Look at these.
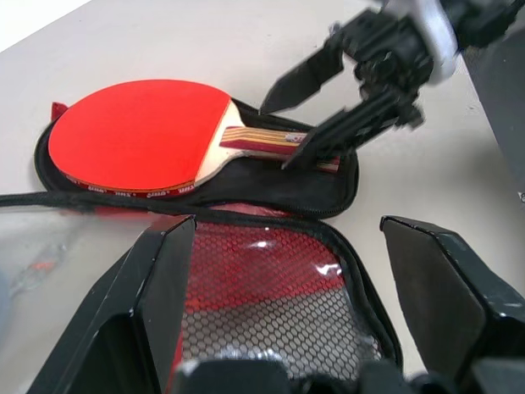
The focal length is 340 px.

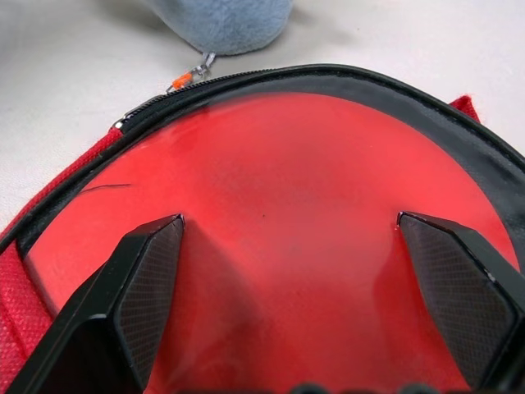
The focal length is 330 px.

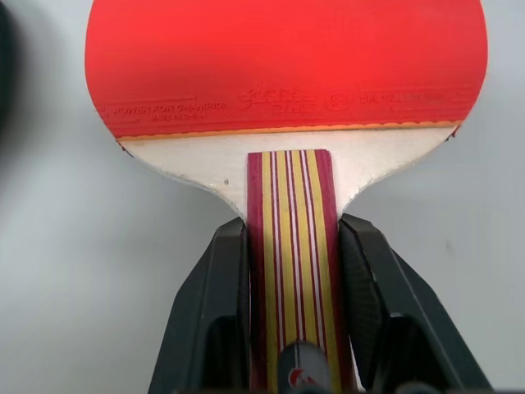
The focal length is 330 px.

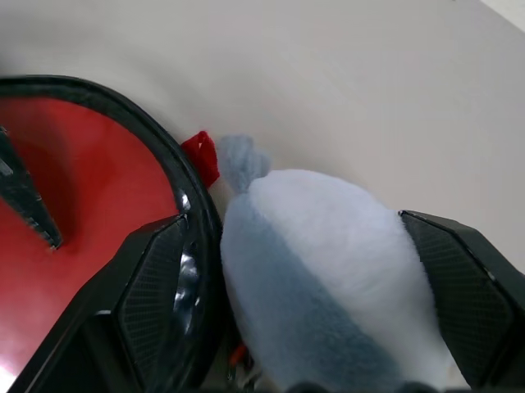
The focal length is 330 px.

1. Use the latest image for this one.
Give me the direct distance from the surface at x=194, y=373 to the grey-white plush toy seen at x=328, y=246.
6 cm
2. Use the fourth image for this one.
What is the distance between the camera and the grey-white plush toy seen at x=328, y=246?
9 cm
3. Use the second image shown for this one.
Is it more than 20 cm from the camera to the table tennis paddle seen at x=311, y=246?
nope
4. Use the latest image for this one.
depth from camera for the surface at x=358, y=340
8 cm
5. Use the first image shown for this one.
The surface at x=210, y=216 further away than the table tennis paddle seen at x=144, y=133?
nope
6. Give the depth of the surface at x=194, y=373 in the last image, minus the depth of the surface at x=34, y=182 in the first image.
-18 cm
